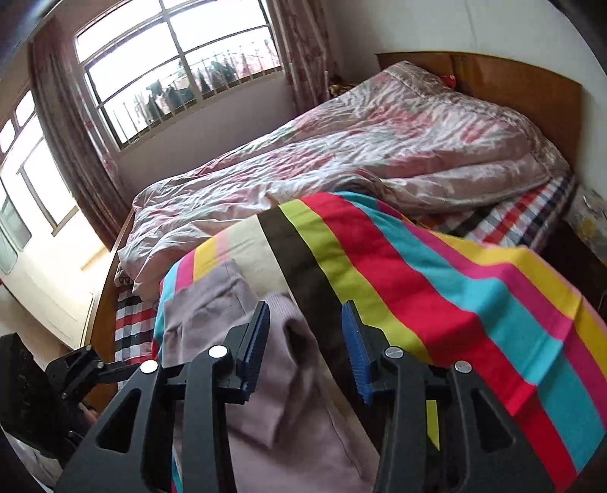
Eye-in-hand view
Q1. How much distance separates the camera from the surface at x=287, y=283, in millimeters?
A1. ~268 millimeters

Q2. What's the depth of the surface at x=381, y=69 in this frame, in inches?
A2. ~53.1 inches

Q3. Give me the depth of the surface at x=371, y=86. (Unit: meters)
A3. ~1.127 meters

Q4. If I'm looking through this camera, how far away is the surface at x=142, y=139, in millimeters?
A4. ~1382 millimeters

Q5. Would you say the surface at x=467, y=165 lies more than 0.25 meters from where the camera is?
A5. yes

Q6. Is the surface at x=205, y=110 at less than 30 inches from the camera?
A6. no

